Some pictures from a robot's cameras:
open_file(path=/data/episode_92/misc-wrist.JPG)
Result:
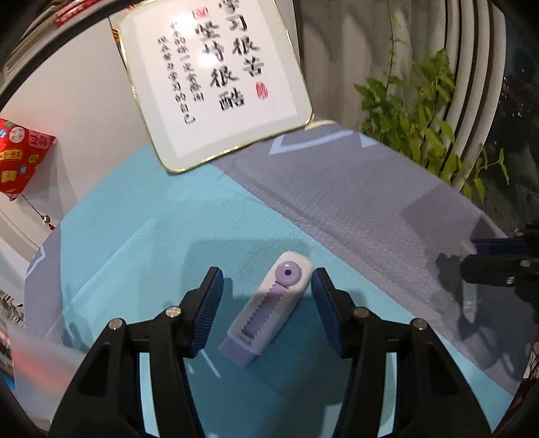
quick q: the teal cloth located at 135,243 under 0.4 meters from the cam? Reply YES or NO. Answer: YES
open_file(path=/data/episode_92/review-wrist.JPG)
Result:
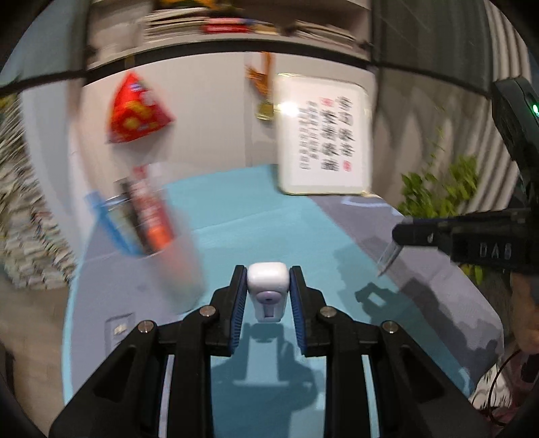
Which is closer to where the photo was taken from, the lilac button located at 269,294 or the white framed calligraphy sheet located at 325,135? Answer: lilac button
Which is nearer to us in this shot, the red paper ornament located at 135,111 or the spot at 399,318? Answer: spot at 399,318
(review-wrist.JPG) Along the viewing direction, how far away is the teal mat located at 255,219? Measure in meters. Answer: 0.326
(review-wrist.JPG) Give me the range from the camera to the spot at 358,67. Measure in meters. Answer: 0.600
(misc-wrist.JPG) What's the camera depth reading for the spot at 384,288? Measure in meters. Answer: 0.118
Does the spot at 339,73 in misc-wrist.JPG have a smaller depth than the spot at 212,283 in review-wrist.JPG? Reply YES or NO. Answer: NO
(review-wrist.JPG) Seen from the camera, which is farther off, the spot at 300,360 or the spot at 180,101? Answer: spot at 180,101
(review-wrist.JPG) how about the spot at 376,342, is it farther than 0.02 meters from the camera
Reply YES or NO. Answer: YES
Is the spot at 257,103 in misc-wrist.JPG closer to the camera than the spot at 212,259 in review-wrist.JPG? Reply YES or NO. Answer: YES
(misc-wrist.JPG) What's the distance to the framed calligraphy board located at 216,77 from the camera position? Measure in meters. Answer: 0.181
